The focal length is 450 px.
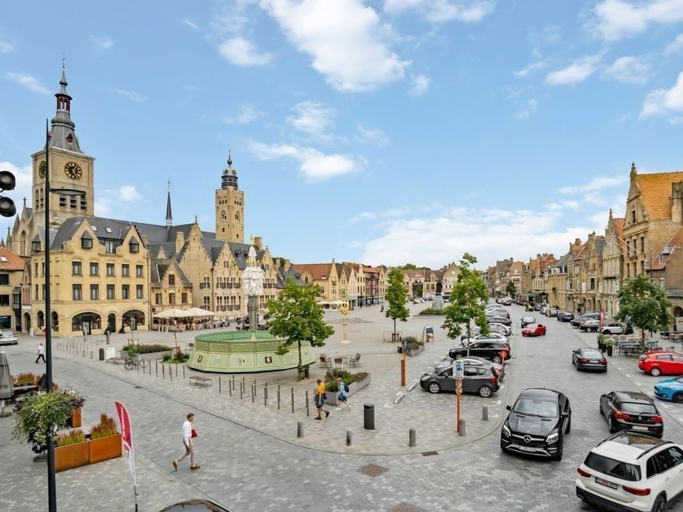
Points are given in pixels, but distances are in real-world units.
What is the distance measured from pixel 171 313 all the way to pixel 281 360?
46.2ft

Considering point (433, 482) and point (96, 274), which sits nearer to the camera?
point (433, 482)

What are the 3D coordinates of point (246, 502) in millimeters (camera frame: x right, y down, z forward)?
(-2224, 5799, 10797)

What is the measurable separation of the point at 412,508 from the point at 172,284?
60826mm

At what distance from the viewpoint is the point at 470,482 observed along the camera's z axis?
11.5m

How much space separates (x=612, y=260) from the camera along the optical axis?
2333 inches

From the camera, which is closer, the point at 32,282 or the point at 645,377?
the point at 645,377

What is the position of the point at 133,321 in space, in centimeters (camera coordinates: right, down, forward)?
(-2580, 824, 5810)

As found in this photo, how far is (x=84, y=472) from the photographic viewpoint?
42.9ft

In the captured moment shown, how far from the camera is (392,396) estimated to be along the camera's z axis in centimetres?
2083

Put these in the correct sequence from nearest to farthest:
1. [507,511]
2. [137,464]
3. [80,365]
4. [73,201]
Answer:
[507,511], [137,464], [80,365], [73,201]

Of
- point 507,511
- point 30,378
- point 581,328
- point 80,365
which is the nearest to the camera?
point 507,511

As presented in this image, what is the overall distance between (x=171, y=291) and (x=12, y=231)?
3222 centimetres

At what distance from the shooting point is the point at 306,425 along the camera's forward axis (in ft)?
55.4

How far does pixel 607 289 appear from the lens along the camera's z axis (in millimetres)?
61225

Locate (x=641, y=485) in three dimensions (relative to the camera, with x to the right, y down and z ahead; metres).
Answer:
(6.13, 4.70, 8.96)

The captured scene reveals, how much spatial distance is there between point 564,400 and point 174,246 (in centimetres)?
6854

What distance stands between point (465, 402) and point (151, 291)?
173 ft

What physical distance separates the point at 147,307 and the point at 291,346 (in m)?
37.0

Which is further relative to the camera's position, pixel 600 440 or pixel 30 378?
pixel 30 378

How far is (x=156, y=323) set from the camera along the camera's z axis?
199 ft

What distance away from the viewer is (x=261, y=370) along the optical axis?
27.7 meters

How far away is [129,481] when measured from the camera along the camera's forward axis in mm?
12255
